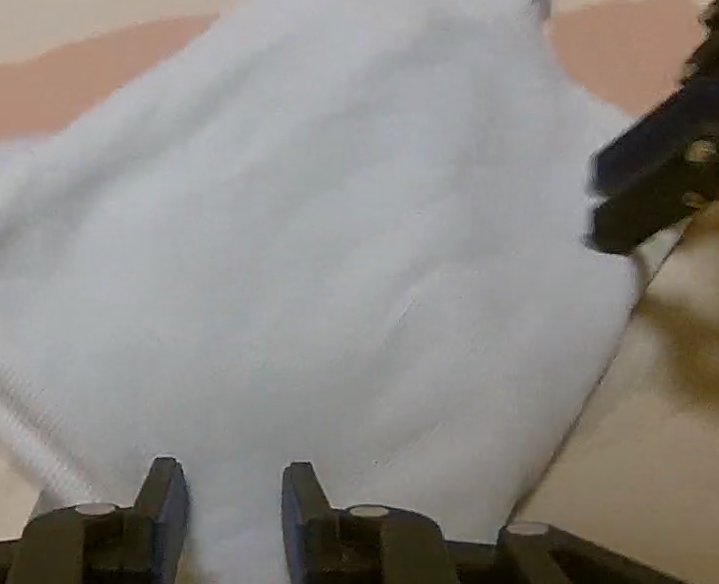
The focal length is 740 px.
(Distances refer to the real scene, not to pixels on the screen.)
How far do you reckon pixel (659, 143) is from pixel (674, 354)? 6.3 centimeters
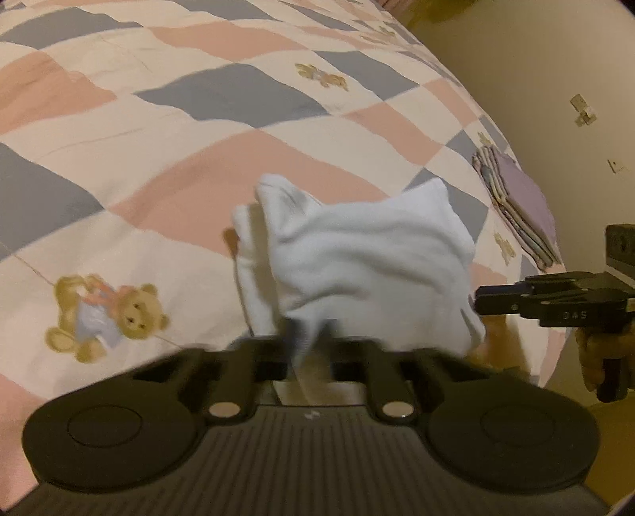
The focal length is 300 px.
How far do you reckon pixel (237, 248) is from pixel (103, 197)? 9.4 centimeters
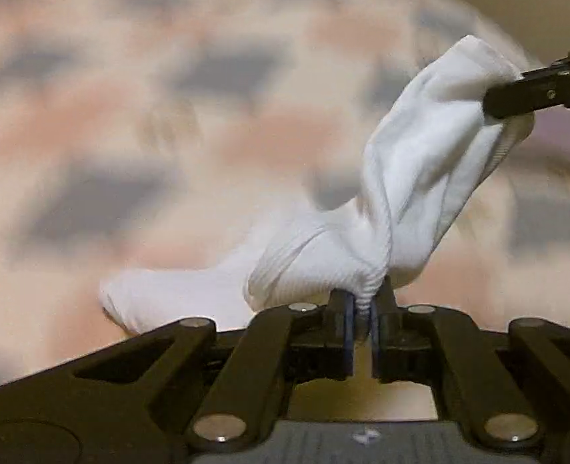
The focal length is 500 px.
How far do you reckon pixel (529, 36) is from pixel (65, 266)? 181.9 centimeters
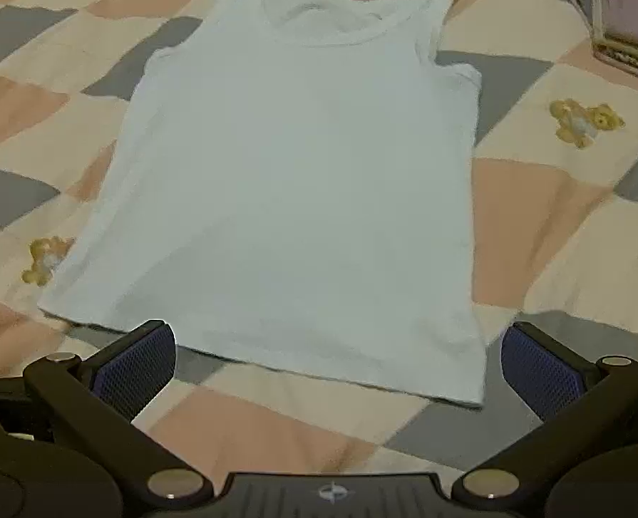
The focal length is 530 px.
How far do you reckon pixel (163, 126) is from pixel (450, 56)? 27.2 centimeters
